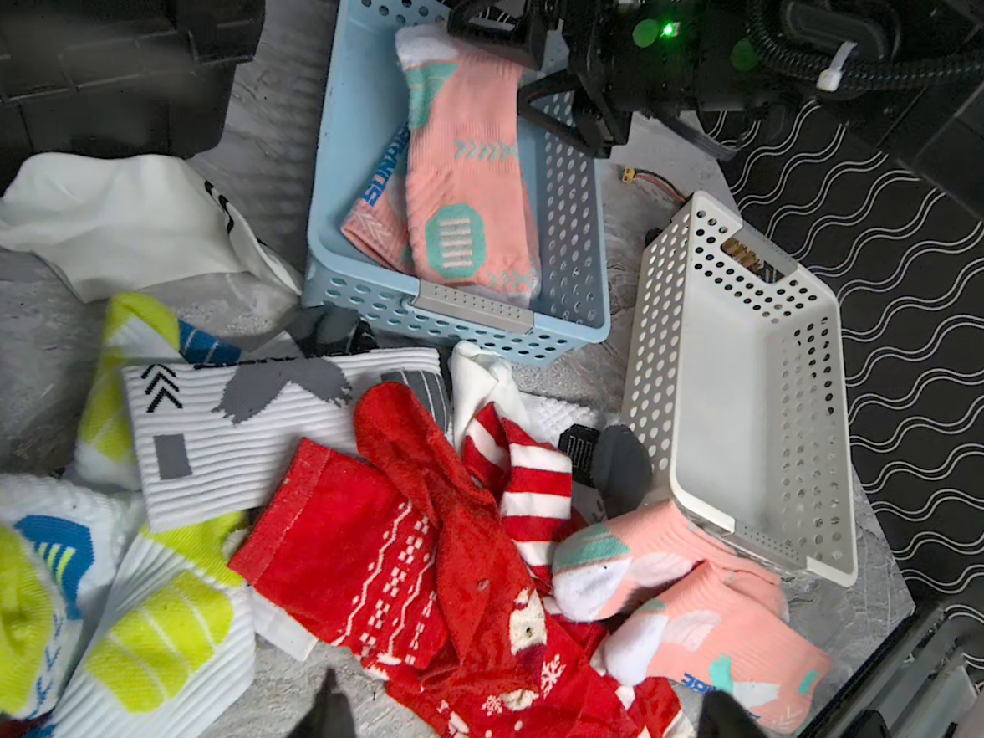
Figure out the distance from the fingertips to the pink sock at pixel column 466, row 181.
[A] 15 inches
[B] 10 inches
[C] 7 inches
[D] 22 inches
[A]
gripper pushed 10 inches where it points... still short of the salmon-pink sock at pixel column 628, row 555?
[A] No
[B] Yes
[A]
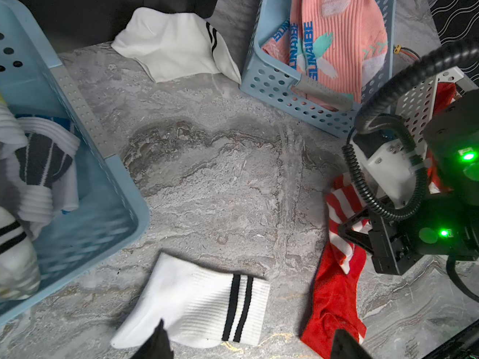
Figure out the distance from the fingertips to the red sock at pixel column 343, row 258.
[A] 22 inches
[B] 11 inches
[B]
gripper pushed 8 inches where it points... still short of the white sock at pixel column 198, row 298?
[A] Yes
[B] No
[B]
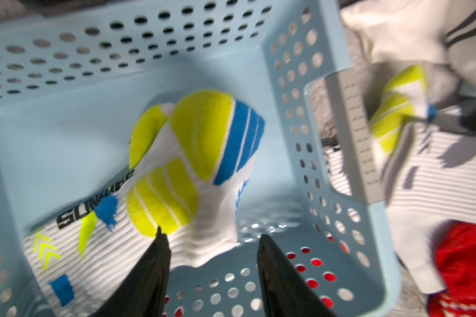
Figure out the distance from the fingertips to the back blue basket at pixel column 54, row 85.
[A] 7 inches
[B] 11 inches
[A]
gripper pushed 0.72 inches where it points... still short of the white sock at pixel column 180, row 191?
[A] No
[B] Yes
[B]
